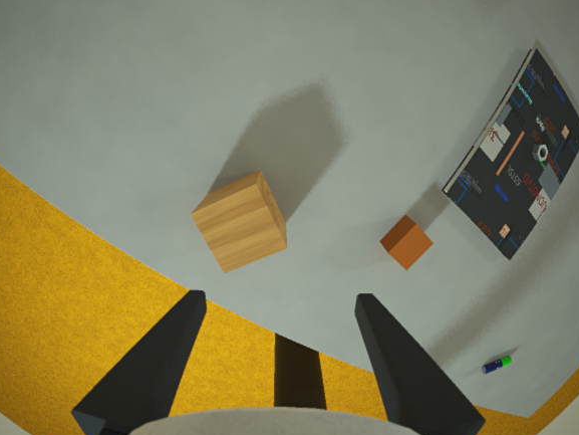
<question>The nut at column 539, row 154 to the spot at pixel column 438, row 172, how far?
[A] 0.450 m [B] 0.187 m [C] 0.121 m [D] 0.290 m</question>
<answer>C</answer>
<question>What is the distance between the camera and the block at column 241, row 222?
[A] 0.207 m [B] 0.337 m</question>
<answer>A</answer>
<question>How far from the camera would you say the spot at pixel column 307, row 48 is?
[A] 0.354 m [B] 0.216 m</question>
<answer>B</answer>
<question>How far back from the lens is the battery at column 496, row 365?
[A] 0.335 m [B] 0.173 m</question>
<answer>A</answer>
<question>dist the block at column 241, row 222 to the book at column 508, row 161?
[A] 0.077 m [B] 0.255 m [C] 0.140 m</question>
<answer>B</answer>
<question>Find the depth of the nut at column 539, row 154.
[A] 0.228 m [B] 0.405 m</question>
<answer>A</answer>
